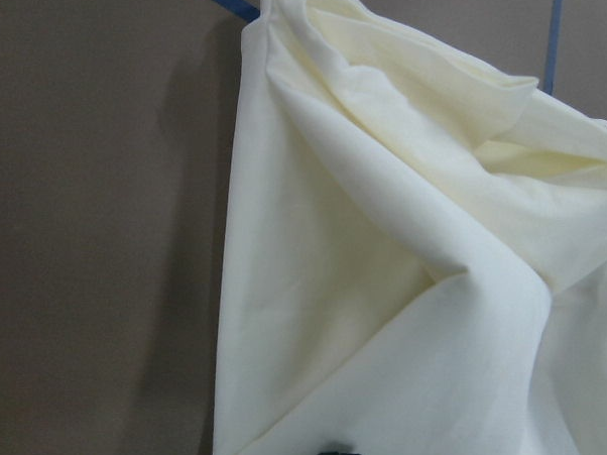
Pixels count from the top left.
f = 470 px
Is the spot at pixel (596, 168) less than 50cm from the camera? Yes.
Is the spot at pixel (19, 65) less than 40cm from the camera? Yes.
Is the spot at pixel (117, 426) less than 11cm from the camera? No.
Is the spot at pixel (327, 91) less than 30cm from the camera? Yes.
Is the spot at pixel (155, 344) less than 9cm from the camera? No.
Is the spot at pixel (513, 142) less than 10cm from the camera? No.
